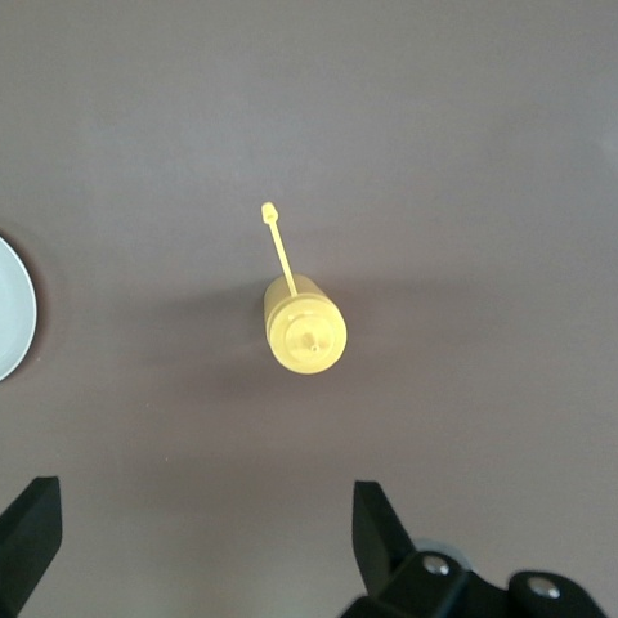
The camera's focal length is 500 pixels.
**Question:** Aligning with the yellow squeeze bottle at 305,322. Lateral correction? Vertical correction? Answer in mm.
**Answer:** right 60mm, up 26mm

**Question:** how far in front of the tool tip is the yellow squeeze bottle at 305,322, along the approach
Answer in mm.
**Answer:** 220mm

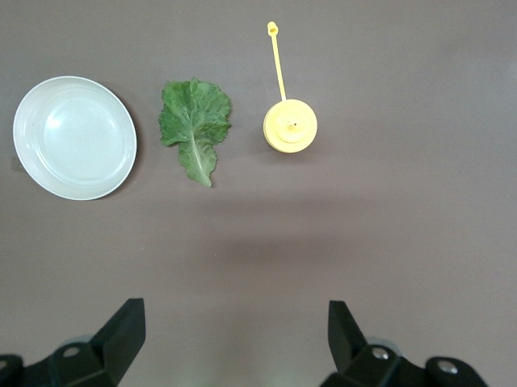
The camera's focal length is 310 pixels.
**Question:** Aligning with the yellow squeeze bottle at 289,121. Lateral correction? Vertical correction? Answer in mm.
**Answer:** right 46mm, up 120mm

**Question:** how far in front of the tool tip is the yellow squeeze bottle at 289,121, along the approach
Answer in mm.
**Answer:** 203mm

